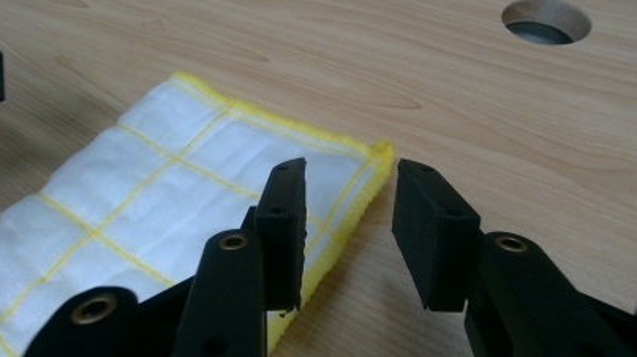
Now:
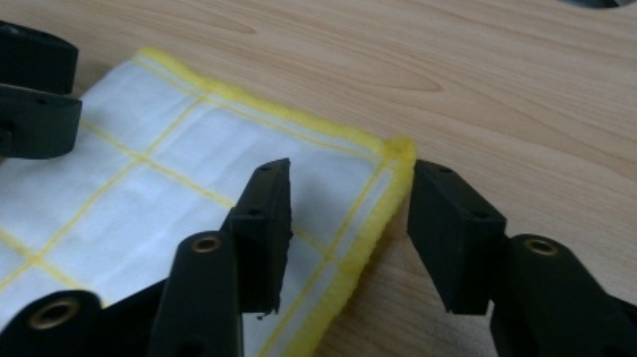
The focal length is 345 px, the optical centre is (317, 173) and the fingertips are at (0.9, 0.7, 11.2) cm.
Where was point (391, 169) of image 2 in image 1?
[374, 164]
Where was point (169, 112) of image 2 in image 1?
[198, 123]
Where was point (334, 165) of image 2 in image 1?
[329, 161]
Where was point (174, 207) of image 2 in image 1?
[202, 196]
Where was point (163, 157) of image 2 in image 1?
[193, 157]
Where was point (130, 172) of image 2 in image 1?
[167, 169]
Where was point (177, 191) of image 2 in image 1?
[205, 184]
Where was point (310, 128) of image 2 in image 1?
[312, 136]
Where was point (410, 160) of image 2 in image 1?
[389, 157]
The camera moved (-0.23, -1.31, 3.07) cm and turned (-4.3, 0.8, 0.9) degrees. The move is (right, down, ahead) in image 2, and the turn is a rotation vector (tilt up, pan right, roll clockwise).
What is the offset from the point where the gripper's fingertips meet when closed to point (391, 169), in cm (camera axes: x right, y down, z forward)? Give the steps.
Same point in image 1: (374, 164)
Lens distortion: small
Corrected for the turn = (374, 164) rotated by (4.3, -0.8, -0.9) degrees = (369, 137)
Parallax in y = 137 - 169 = -32 px
Pixels from centre = 137 - 173 = -36 px
Depth = (focal length * move down - pixels from centre * move ahead) / parallax = (345 * (-1.31) - (-36) * 3.07) / (-32) = (-451.95 - (-110.52)) / (-32) = -341.43 / (-32) = 10.7 cm
Right of the camera = (x - centre x) * depth / focal length = (391 - 317) * 10.7 / 345 = 2.3 cm
Down from the camera = (y - centre y) * depth / focal length = (169 - 173) * 10.7 / 345 = -0.1 cm
From the fingertips = (right, down, depth) - fingertips = (2.3, -0.1, 10.7) - (0.9, 0.7, 11.2) = (1.4, -0.8, -0.5) cm
Between the fingers? yes
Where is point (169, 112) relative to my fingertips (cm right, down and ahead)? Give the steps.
Same point in image 1: (198, 123)
Lens distortion: small
Corrected for the turn = (198, 123) rotated by (4.3, -0.8, -0.9) degrees = (190, 98)
Parallax in x = 190 - 169 = 21 px
Pixels from centre = 190 - 317 = -127 px
Depth = (focal length * move right - pixels from centre * move ahead) / parallax = (345 * (-0.23) - (-127) * 3.07) / 21 = (-79.35 - (-389.89)) / 21 = 310.54 / 21 = 14.8 cm
Right of the camera = (x - centre x) * depth / focal length = (169 - 317) * 14.8 / 345 = -6.3 cm
Down from the camera = (y - centre y) * depth / focal length = (112 - 173) * 14.8 / 345 = -2.6 cm
From the fingertips = (right, down, depth) - fingertips = (-6.3, -2.6, 14.8) - (0.9, 0.7, 11.2) = (-7.2, -3.3, 3.6) cm
Between the fingers? no
